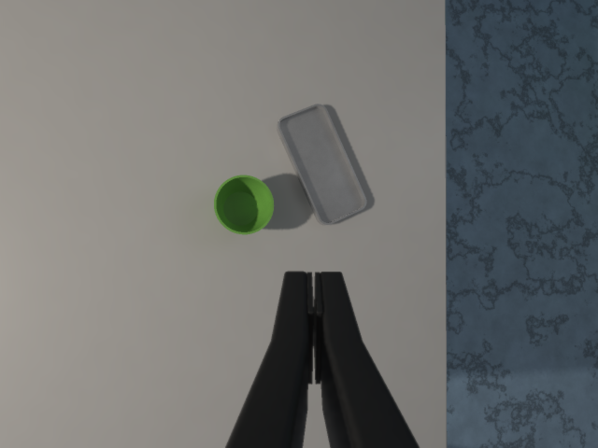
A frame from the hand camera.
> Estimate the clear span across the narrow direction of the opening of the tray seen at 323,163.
Roughly 5 centimeters
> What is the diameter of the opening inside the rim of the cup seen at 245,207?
Roughly 5 centimeters
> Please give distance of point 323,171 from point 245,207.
Roughly 9 centimeters
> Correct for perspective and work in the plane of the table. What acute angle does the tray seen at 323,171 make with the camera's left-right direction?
Roughly 65 deg
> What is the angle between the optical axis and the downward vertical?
Roughly 13 deg
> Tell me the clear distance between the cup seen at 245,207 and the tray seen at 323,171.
Roughly 5 centimeters
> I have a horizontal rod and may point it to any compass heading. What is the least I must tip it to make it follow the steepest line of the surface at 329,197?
Roughly 0 deg
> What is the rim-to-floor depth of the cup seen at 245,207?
Roughly 4 centimeters
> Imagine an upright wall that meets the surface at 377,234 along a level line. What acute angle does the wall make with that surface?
Roughly 90 deg
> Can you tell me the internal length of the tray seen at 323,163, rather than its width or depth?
Roughly 12 centimeters
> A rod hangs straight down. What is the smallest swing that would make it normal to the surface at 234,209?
Roughly 0 deg
